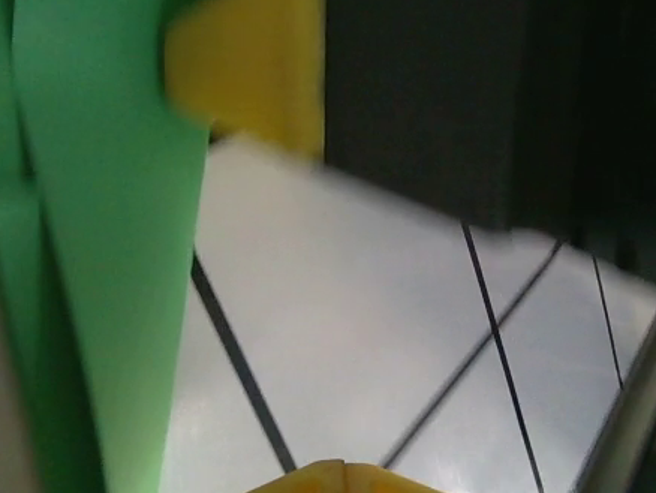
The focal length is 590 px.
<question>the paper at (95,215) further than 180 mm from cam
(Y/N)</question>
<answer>N</answer>
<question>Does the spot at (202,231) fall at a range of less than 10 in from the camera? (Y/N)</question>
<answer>Y</answer>
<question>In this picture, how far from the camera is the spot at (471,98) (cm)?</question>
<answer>approximately 8.8 cm</answer>
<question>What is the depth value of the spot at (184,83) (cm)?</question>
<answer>approximately 11.2 cm</answer>
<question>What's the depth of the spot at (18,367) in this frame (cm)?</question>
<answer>approximately 9.6 cm</answer>
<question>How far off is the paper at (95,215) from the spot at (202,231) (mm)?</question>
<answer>approximately 24 mm</answer>
